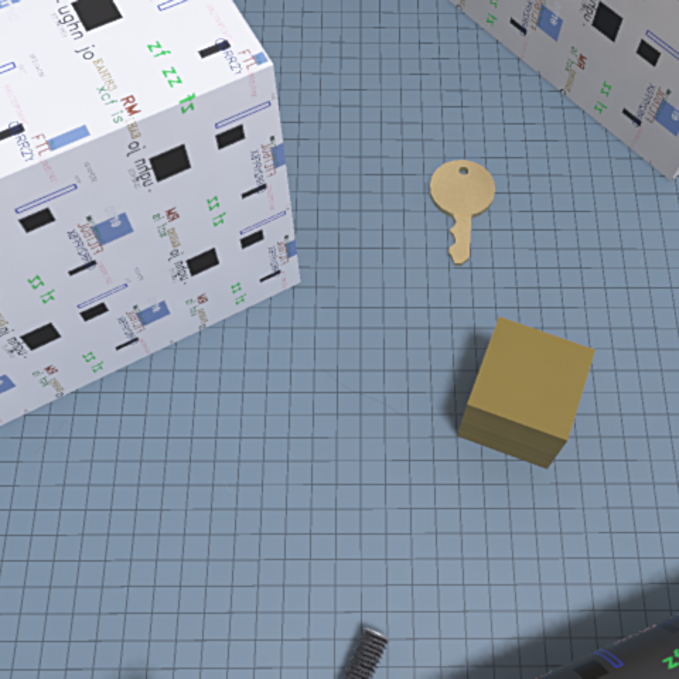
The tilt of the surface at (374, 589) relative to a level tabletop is 0 degrees.
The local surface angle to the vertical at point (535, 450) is 0 degrees.
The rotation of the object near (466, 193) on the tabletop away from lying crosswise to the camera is 77 degrees.
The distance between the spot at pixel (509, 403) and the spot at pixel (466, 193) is 10.7 centimetres.
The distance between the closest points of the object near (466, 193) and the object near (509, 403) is 3.9 centimetres.
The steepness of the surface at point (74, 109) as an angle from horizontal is 0 degrees.
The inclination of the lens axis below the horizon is 66 degrees.
